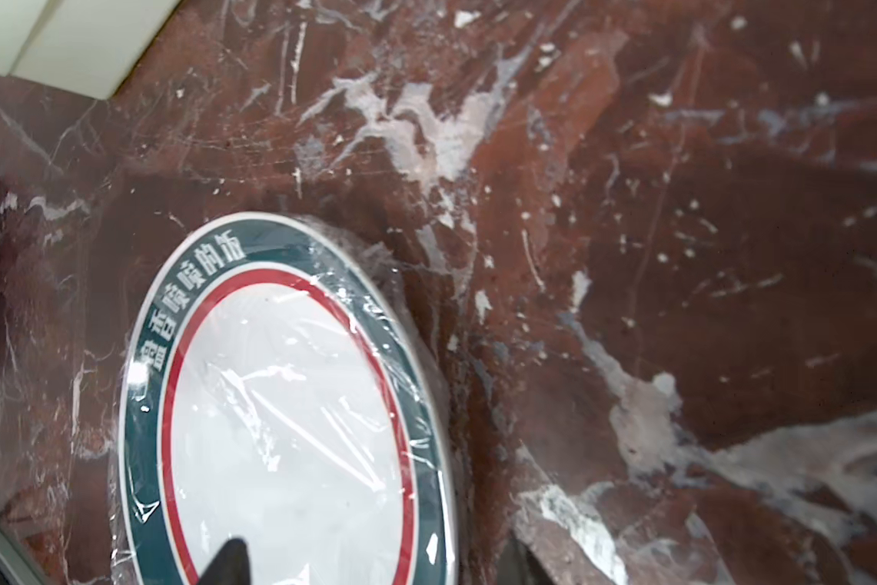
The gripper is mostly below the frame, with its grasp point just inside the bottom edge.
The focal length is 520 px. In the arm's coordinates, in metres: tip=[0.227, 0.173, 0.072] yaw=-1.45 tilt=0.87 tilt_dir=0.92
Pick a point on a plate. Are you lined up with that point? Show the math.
Plate: at (281, 429)
Where the gripper would land, going straight down: (527, 478)
Gap right in the picture ≈ -0.096 m
Gap up in the picture ≈ 0.002 m
Picture right, in the arm's axes = (cos(yaw), sin(yaw)) = (cos(-1.45), sin(-1.45)) = (0.121, -0.993)
Picture up, in the arm's axes = (-sin(yaw), cos(yaw)) = (0.993, 0.121)
Move = gap right × picture right + gap up × picture up = -0.096 × (0.121, -0.993) + 0.002 × (0.993, 0.121) = (-0.010, 0.096) m
Goal = tip + move = (0.227, 0.173) + (-0.010, 0.096) = (0.217, 0.269) m
Distance to move = √((-0.010)² + 0.096²) = 0.097 m
Lined up (within 0.02 m)? 0.097 ≥ 0.02, so no
